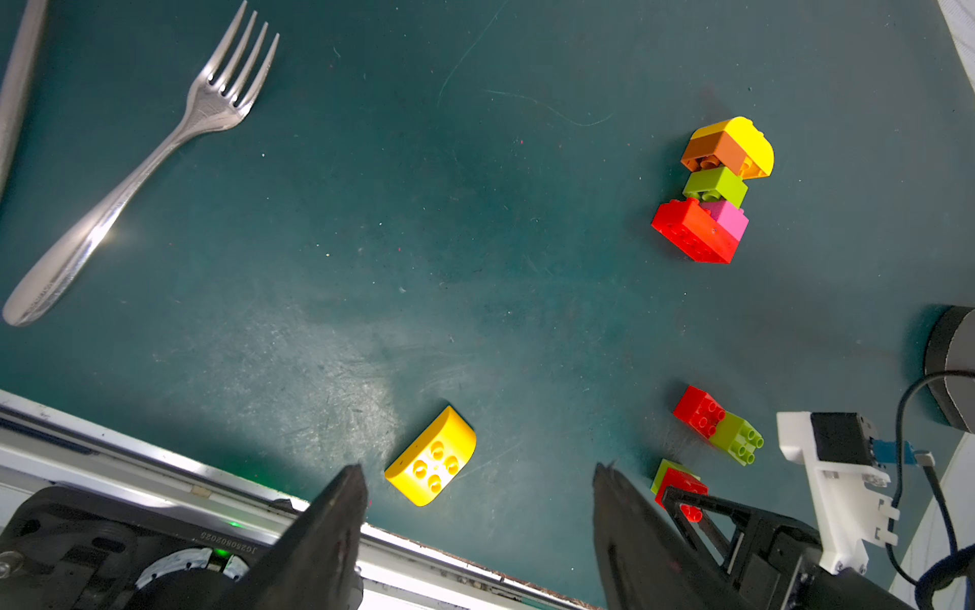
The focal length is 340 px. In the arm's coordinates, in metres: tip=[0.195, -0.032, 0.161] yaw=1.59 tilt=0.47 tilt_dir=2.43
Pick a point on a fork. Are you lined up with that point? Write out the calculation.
Fork: at (218, 109)
Spot straight below the gripper: (412, 345)
Gap right in the picture: about -0.102 m
Gap up in the picture: about 0.133 m
Picture right, in the arm's axes = (cos(yaw), sin(yaw)) = (cos(1.59), sin(1.59)) = (-0.019, 1.000)
Picture up, in the arm's axes = (-sin(yaw), cos(yaw)) = (-1.000, -0.019)
Move = gap right * picture right + gap up * picture up = -0.102 * (-0.019, 1.000) + 0.133 * (-1.000, -0.019) = (-0.131, -0.105) m
Goal = tip + move = (0.195, -0.032) + (-0.131, -0.105) = (0.064, -0.137) m
Length of the move = sqrt((-0.131)^2 + (-0.105)^2) = 0.168 m
Lined up (within 0.02 m)? 0.168 >= 0.02, so no
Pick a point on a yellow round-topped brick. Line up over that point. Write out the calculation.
Yellow round-topped brick: at (438, 454)
Spot straight below the gripper: (412, 345)
Gap right in the picture: about 0.013 m
Gap up in the picture: about -0.067 m
Picture right, in the arm's axes = (cos(yaw), sin(yaw)) = (cos(1.59), sin(1.59)) = (-0.019, 1.000)
Picture up, in the arm's axes = (-sin(yaw), cos(yaw)) = (-1.000, -0.019)
Move = gap right * picture right + gap up * picture up = 0.013 * (-0.019, 1.000) + (-0.067) * (-1.000, -0.019) = (0.067, 0.014) m
Goal = tip + move = (0.195, -0.032) + (0.067, 0.014) = (0.262, -0.018) m
Length of the move = sqrt(0.067^2 + 0.014^2) = 0.068 m
Lined up before moving (within 0.02 m)? 0.068 >= 0.02, so no
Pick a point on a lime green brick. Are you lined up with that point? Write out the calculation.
Lime green brick: at (712, 185)
Spot straight below the gripper: (412, 345)
Gap right in the picture: about 0.227 m
Gap up in the picture: about 0.108 m
Picture right, in the arm's axes = (cos(yaw), sin(yaw)) = (cos(1.59), sin(1.59)) = (-0.019, 1.000)
Picture up, in the arm's axes = (-sin(yaw), cos(yaw)) = (-1.000, -0.019)
Move = gap right * picture right + gap up * picture up = 0.227 * (-0.019, 1.000) + 0.108 * (-1.000, -0.019) = (-0.112, 0.225) m
Goal = tip + move = (0.195, -0.032) + (-0.112, 0.225) = (0.083, 0.193) m
Length of the move = sqrt((-0.112)^2 + 0.225^2) = 0.251 m
Lined up (within 0.02 m)? 0.251 >= 0.02, so no
